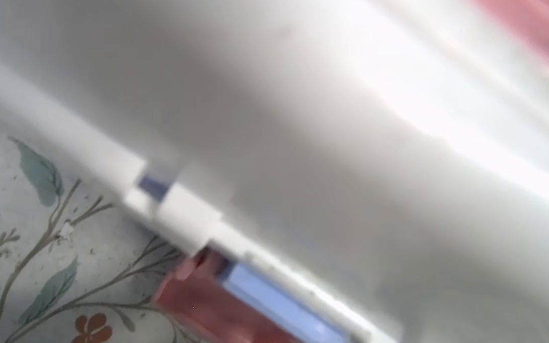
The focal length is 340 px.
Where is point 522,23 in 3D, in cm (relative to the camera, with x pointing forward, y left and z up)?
(5.9, -3.7, 2.1)

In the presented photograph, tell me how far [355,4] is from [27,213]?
0.137m

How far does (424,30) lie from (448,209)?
25 millimetres

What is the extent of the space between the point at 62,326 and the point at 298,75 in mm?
129

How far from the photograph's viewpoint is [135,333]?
0.419 feet

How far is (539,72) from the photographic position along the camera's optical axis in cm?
5.8

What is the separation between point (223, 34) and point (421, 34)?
0.088 feet

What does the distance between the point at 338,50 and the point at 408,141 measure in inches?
0.65

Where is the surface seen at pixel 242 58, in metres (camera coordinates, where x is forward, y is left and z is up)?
(0.049, 0.005, 0.015)

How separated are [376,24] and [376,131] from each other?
0.53 inches

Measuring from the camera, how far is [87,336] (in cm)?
12.1

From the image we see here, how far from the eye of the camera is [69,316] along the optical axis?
120 mm

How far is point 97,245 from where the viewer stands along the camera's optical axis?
0.130 metres

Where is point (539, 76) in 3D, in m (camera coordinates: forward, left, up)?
(0.058, -0.038, 0.013)

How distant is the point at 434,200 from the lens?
0.190 ft

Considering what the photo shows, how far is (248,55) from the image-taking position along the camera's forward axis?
0.049 metres

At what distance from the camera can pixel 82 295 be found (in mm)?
123

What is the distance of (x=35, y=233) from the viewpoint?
122 millimetres
